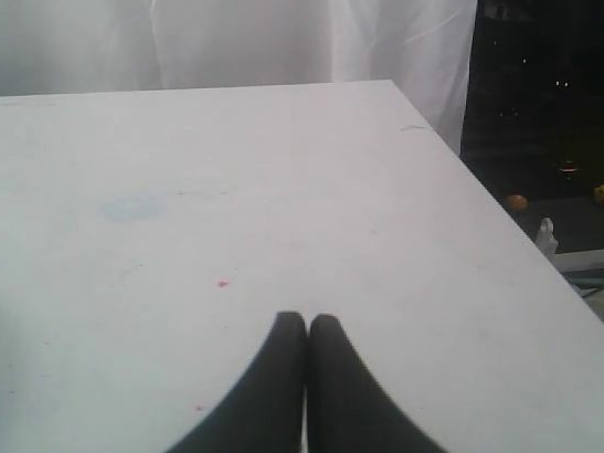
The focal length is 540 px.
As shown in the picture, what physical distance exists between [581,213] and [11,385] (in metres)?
1.879

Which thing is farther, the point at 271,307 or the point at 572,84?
the point at 572,84

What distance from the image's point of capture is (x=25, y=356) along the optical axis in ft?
1.102

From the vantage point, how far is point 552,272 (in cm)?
38.2

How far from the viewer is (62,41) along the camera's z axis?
0.685m

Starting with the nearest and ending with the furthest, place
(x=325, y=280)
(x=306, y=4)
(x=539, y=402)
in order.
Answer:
(x=539, y=402) → (x=325, y=280) → (x=306, y=4)

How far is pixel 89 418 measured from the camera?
300 mm

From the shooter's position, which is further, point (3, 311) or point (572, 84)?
point (572, 84)

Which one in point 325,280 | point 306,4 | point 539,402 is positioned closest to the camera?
point 539,402

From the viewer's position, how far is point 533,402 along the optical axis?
0.297 metres

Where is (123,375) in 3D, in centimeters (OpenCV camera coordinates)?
(-10.3, 8.6, 32.2)

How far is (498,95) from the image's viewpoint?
104.81 inches

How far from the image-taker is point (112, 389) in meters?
0.314

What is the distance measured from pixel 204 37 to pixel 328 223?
1.314 feet

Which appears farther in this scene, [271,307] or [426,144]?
[426,144]

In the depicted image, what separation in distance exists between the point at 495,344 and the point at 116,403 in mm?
221

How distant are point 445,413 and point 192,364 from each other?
14.5 centimetres

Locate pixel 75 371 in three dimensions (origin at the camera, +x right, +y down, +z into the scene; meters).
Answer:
(-0.132, 0.085, 0.325)

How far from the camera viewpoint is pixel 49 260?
0.411 metres

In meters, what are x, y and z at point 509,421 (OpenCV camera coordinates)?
(0.108, 0.101, 0.288)

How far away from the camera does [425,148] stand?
1.790 ft

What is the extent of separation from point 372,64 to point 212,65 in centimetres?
22.6

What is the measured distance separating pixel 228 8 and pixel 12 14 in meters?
0.258
